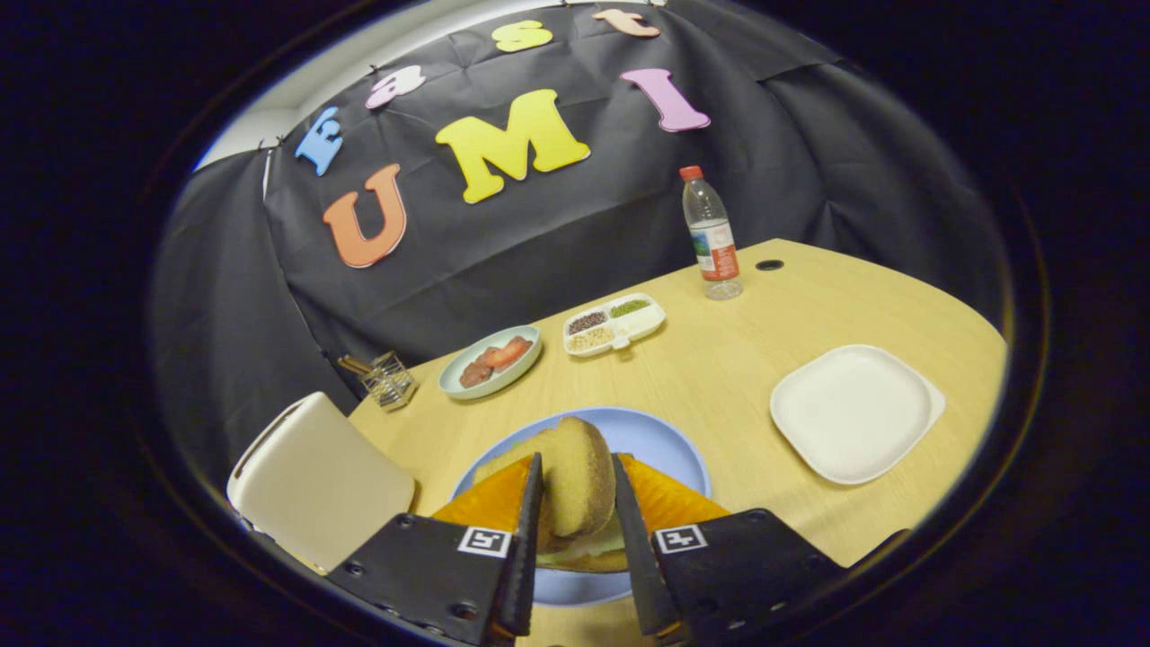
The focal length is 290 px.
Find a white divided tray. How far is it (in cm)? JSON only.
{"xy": [608, 335], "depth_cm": 42.9}
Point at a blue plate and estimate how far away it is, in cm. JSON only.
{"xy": [636, 434], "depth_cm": 21.9}
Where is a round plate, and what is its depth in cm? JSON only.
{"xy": [497, 340], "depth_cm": 56.2}
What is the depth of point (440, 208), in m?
0.630
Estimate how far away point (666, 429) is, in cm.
20.0
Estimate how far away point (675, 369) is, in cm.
31.1
